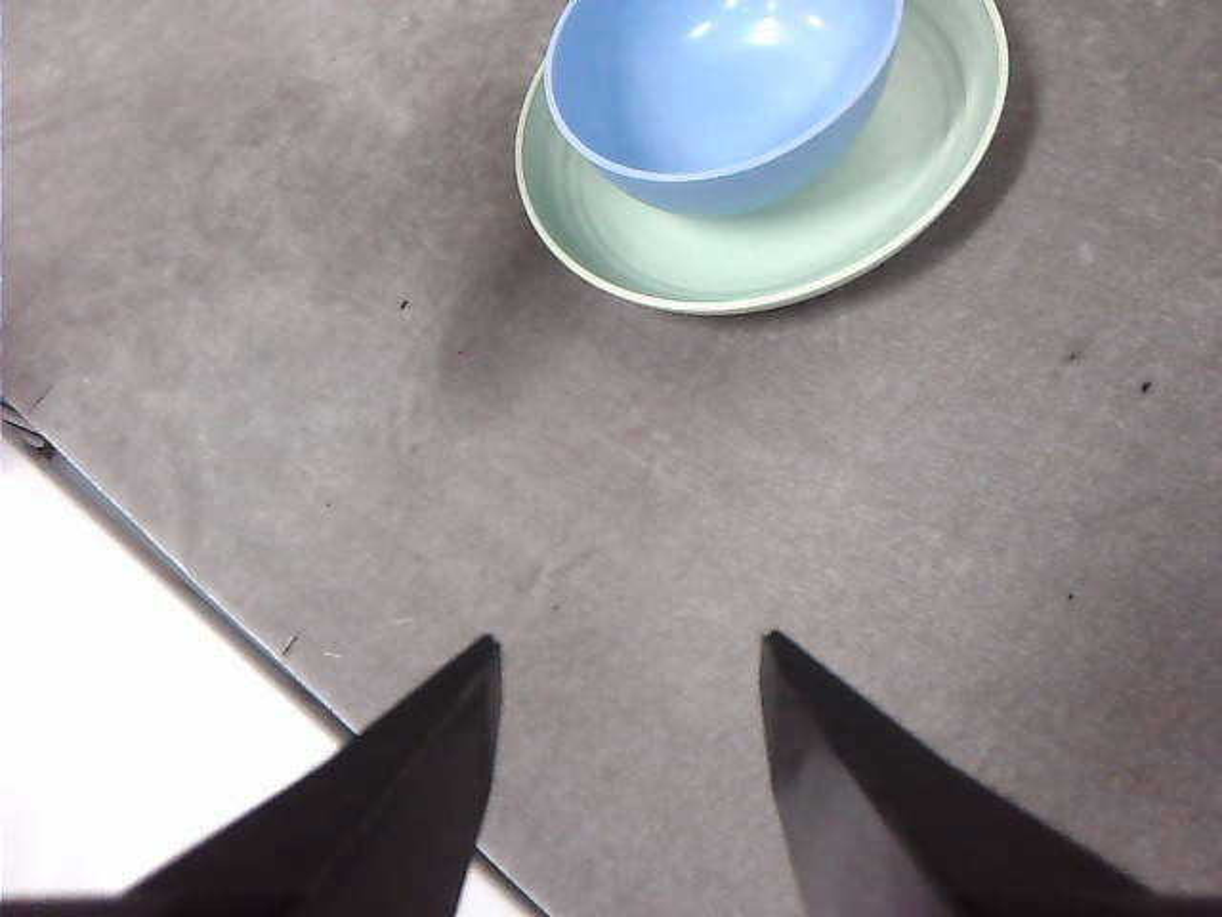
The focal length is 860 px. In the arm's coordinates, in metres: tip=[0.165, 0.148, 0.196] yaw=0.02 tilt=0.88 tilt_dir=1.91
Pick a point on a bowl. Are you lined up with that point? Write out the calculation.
Bowl: pixel (716, 96)
Spot straight below the gripper: (817, 783)
Error right in the image ≈ -0.016 m
Error up in the image ≈ 0.277 m
Image right, in the arm's axes = (cos(yaw), sin(yaw)) = (cos(0.02), sin(0.02)) = (1.000, 0.020)
Image up, in the arm's axes = (-sin(yaw), cos(yaw)) = (-0.020, 1.000)
Move = error right × image right + error up × image up = -0.016 × (1.000, 0.020) + 0.277 × (-0.020, 1.000) = (-0.022, 0.277) m
Target = tip + move = (0.165, 0.148) + (-0.022, 0.277) = (0.143, 0.425) m
Distance to move = √((-0.022)² + 0.277²) = 0.278 m
Lined up (within 0.02 m)? 0.278 ≥ 0.02, so no
